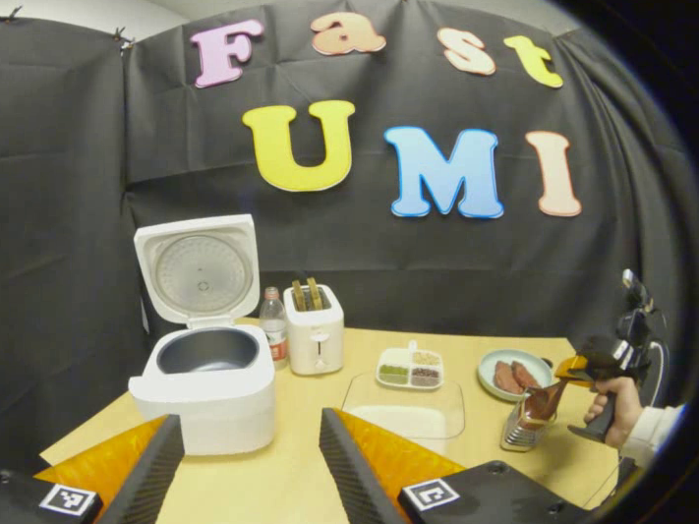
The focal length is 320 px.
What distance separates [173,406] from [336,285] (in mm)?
777

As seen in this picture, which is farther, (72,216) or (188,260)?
(72,216)

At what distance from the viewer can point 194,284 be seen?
66.4 centimetres

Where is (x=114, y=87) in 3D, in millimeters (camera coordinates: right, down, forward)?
(-908, -915, 877)

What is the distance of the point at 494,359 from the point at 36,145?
1662 millimetres

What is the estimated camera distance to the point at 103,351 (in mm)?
878

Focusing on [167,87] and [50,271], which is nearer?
[50,271]

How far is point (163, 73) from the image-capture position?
0.926 m

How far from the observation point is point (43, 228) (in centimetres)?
65.0

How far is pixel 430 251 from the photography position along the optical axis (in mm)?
1054

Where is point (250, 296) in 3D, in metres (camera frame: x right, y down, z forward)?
(-0.234, 0.093, 0.713)

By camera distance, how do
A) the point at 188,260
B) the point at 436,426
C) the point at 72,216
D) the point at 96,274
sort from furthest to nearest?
the point at 96,274, the point at 72,216, the point at 188,260, the point at 436,426

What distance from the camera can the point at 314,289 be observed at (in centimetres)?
83.4

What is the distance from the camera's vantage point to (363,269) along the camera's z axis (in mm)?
1089

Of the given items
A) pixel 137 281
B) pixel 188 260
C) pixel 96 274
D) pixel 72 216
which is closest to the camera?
pixel 188 260

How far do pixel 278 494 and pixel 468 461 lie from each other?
37.1 centimetres

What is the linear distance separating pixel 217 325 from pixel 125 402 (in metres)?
0.358

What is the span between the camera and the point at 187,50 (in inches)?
35.59

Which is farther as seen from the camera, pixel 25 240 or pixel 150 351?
pixel 150 351

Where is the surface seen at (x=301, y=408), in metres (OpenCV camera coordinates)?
(-0.091, 0.383, 0.649)

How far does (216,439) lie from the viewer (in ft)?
1.411

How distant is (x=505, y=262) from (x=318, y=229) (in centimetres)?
68.6

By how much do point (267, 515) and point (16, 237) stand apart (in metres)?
1.089
